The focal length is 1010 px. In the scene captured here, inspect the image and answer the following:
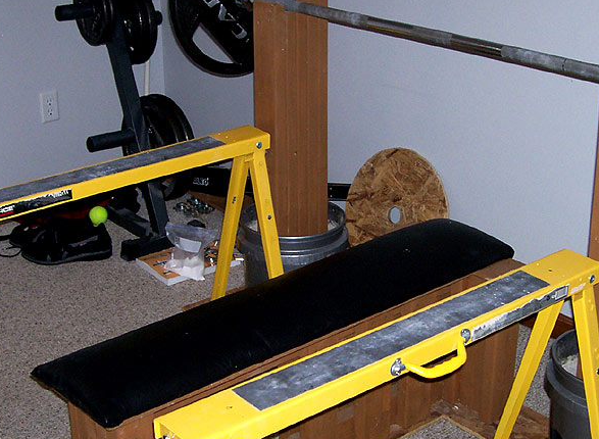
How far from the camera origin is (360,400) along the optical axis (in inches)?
104

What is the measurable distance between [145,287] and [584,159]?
5.29 ft

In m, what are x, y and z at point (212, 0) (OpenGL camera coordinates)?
(-0.26, 0.67, -3.18)

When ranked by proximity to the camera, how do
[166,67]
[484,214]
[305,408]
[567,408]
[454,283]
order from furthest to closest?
[166,67]
[484,214]
[454,283]
[567,408]
[305,408]

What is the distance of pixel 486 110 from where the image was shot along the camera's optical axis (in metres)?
3.30

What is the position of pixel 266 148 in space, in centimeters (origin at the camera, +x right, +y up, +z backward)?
(-9, 21, -299)

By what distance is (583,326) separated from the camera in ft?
6.88

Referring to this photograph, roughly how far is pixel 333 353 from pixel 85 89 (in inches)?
117

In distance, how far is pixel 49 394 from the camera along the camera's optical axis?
3.03 meters

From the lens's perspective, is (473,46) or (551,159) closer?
(473,46)

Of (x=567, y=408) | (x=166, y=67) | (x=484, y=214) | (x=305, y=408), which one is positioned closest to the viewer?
(x=305, y=408)

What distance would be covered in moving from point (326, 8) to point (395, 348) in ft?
4.46

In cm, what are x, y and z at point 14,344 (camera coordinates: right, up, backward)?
(-91, -40, -330)

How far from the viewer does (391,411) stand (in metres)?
2.79

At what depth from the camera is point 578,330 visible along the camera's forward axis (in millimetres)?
2104

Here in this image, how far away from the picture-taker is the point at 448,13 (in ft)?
10.9

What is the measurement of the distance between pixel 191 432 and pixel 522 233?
1.98 meters

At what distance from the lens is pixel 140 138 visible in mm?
3913

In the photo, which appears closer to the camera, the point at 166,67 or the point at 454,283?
the point at 454,283

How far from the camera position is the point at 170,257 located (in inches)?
151

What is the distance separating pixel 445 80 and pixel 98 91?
174 cm

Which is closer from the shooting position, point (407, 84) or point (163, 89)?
point (407, 84)

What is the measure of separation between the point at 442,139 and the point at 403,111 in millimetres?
202
